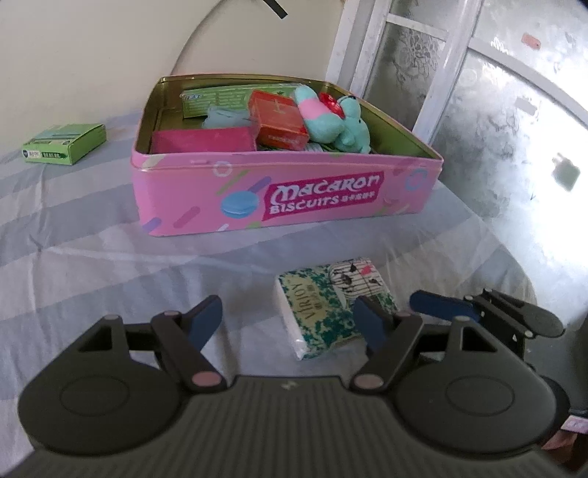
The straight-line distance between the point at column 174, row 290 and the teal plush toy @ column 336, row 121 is 10 inches.
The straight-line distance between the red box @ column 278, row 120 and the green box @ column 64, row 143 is 11 inches.
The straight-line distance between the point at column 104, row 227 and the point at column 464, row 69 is 23 inches.
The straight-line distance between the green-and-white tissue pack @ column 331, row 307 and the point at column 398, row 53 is 23 inches.
